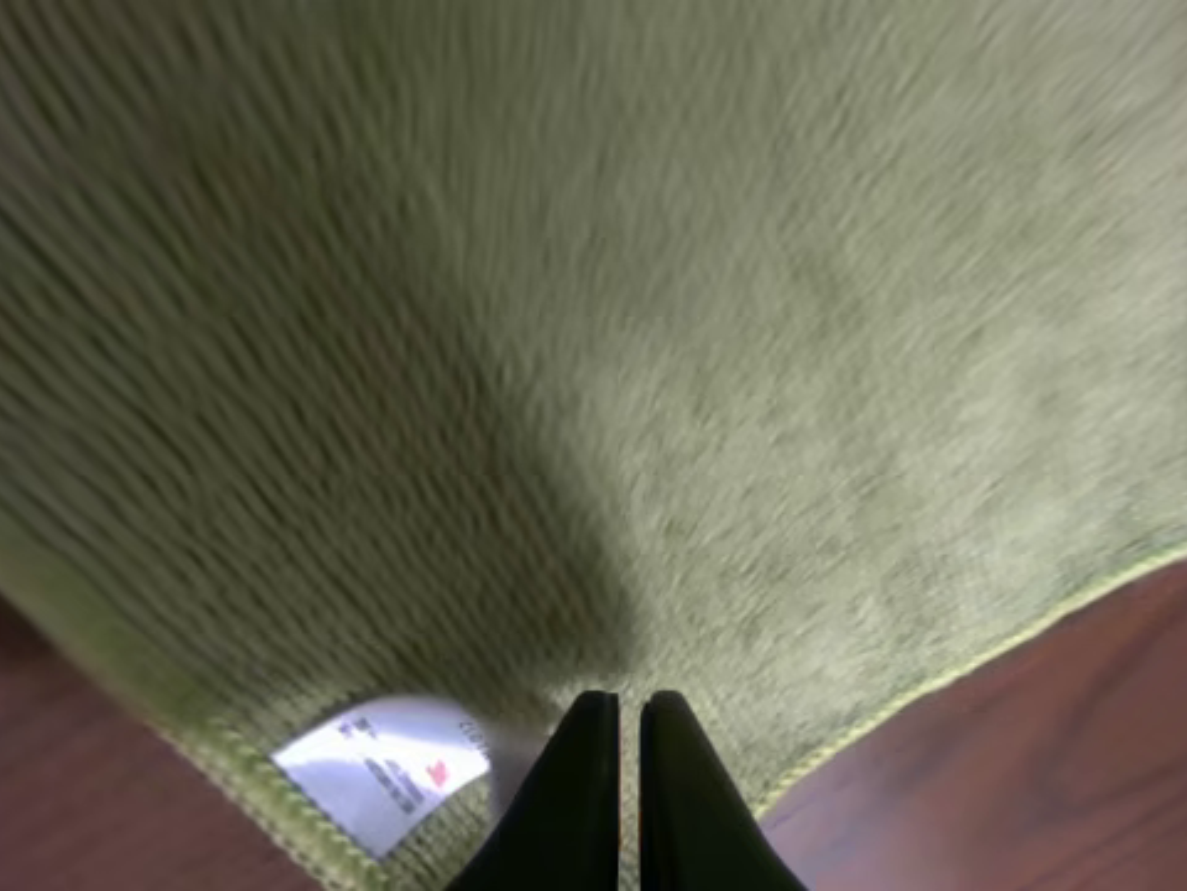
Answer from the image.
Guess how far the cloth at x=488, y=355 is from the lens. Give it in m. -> ~0.084 meters
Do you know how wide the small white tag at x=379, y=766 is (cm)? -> ~2.2 centimeters
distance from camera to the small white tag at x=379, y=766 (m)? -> ~0.103 meters
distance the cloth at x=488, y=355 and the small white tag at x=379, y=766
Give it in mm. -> ~57 millimeters
